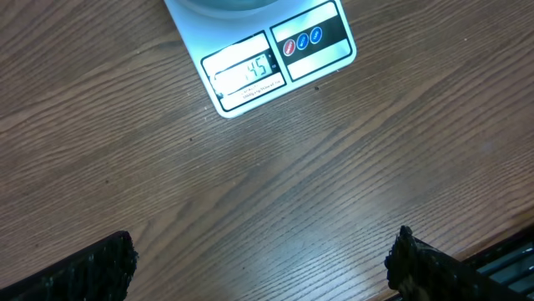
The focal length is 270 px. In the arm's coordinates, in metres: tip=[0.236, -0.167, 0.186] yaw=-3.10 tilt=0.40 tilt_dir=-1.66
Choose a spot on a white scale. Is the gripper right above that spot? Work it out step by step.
White scale: at (262, 53)
Going straight down, the gripper lands at: (256, 172)
Error right in the image ≈ 0.005 m
Error up in the image ≈ 0.118 m
Image right, in the arm's axes = (cos(yaw), sin(yaw)) = (cos(-3.10), sin(-3.10)) = (-0.999, -0.042)
Image up, in the arm's axes = (-sin(yaw), cos(yaw)) = (0.042, -0.999)
Move = error right × image right + error up × image up = 0.005 × (-0.999, -0.042) + 0.118 × (0.042, -0.999) = (0.000, -0.118) m
New position = tip + move = (0.236, -0.167) + (0.000, -0.118) = (0.236, -0.285) m
Distance to move = √(0.000² + (-0.118)²) = 0.118 m
Lined up (within 0.02 m)? 0.118 ≥ 0.02, so no
